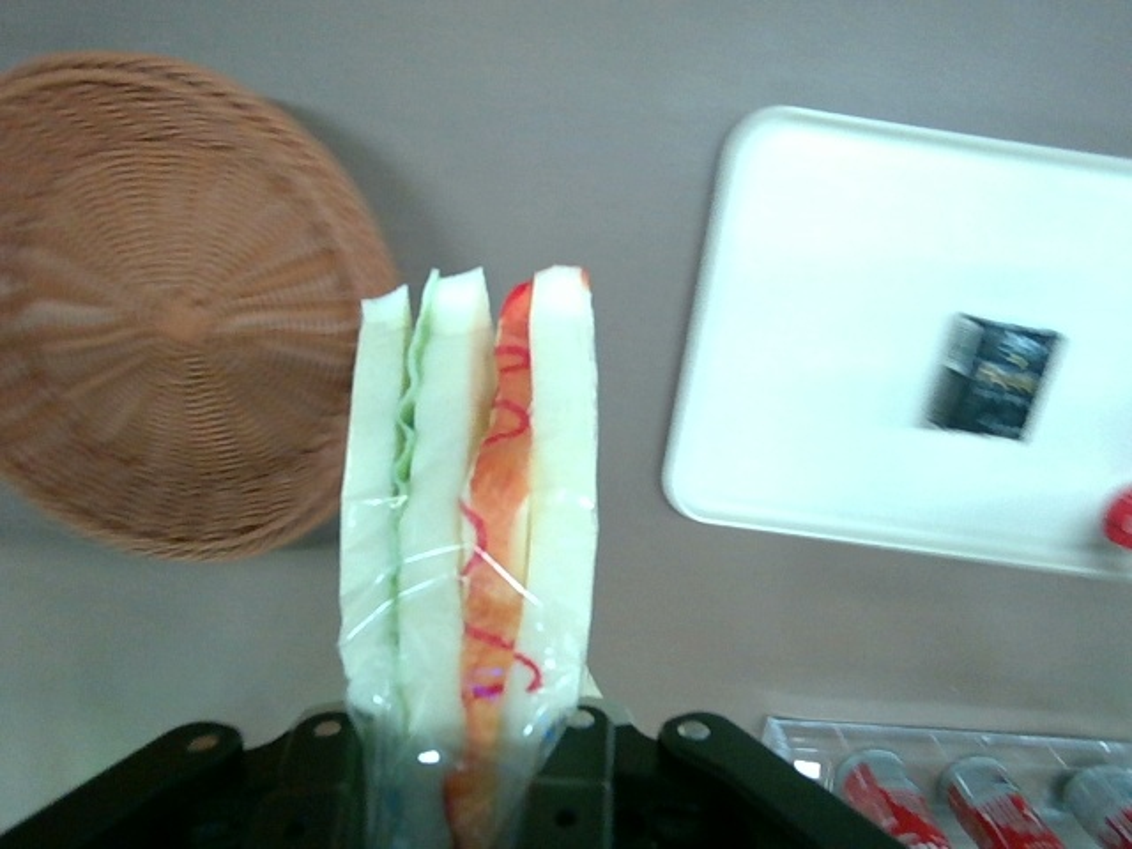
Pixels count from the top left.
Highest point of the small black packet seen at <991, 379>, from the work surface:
3.0 centimetres
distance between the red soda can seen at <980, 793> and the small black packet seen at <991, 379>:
31.7 centimetres
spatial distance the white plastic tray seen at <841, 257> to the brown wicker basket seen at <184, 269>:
40.6 centimetres
